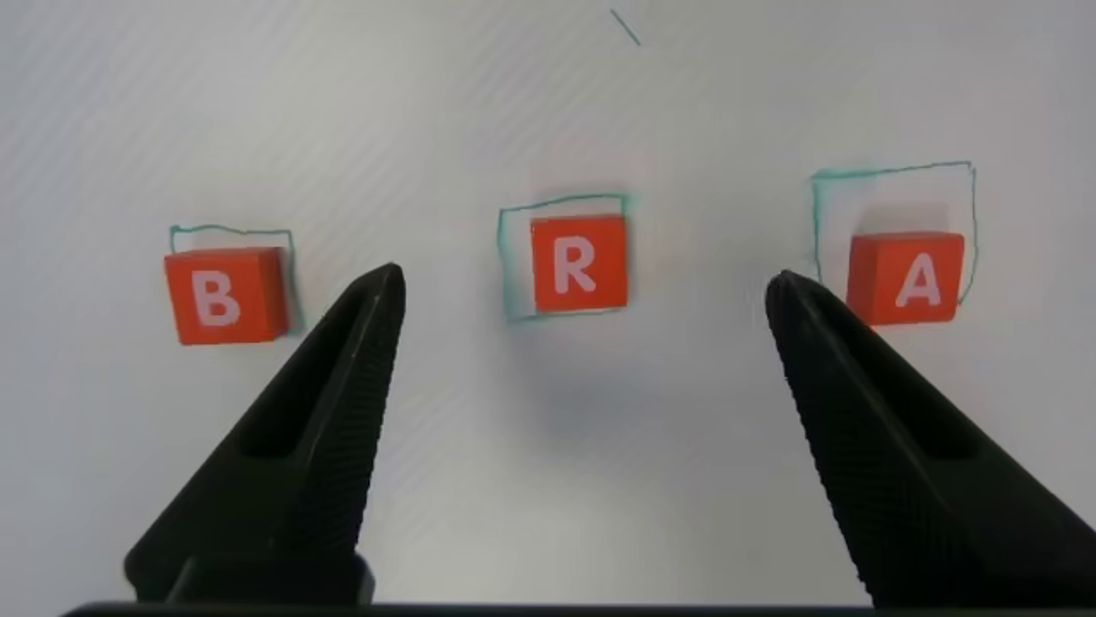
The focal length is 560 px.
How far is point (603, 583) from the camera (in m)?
0.220
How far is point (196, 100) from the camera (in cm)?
17.3
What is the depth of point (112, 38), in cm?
16.8
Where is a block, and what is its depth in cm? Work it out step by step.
Position in the image: (226, 285)
Endpoints: (223, 249), (229, 341)
Size in the image = sqrt((229 - 223)**2 + (341 - 249)**2) = 92 px
Real size ~ 2.9 cm
Depth = focal length * real size / size in the image = 560 * 2.9 / 92 = 17.7 cm
